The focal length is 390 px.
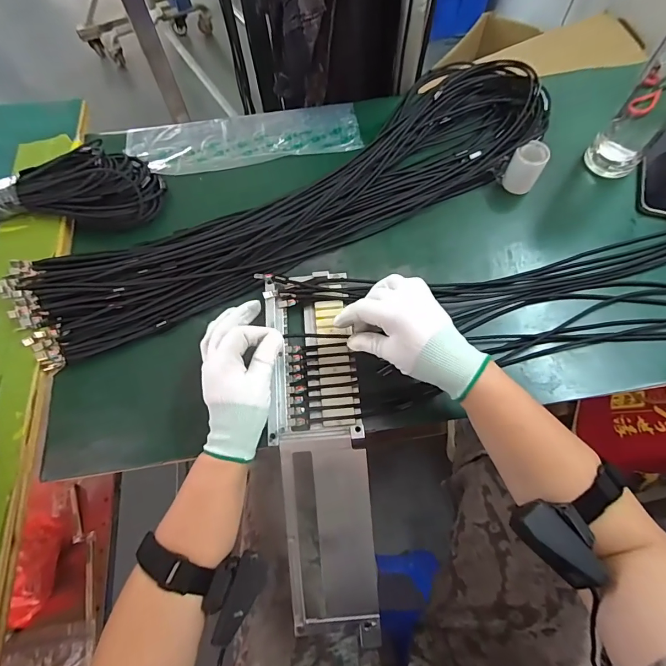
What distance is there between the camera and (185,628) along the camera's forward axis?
0.31 m

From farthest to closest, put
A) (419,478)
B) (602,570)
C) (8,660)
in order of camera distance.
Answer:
(419,478)
(8,660)
(602,570)

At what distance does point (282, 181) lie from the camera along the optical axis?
1.896 feet

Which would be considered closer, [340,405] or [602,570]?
[602,570]

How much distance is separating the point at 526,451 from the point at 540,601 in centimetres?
15.3

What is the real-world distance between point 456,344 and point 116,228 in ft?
1.56

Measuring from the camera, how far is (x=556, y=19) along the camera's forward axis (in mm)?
1497

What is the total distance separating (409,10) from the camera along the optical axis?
513mm

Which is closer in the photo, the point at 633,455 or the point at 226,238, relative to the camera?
the point at 226,238

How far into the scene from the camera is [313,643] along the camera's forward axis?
45.6cm

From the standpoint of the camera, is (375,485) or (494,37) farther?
(494,37)

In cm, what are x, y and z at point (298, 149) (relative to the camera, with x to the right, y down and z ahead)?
(-5.0, -26.3, 57.0)

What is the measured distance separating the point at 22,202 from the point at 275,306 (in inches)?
13.66

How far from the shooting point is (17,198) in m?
0.49

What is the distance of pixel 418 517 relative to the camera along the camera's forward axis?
996mm

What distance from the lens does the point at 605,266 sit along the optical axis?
0.49 meters

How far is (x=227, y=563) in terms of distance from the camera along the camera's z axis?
333 millimetres

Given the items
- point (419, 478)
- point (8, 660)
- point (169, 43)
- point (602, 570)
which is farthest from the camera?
point (169, 43)

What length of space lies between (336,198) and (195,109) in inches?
62.82

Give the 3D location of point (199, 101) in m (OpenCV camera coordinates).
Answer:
(-0.586, -1.007, 1.731)

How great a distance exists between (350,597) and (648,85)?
0.67 m

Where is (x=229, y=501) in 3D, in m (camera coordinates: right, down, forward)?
(-0.098, 0.160, 0.367)

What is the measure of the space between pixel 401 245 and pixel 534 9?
175.8cm
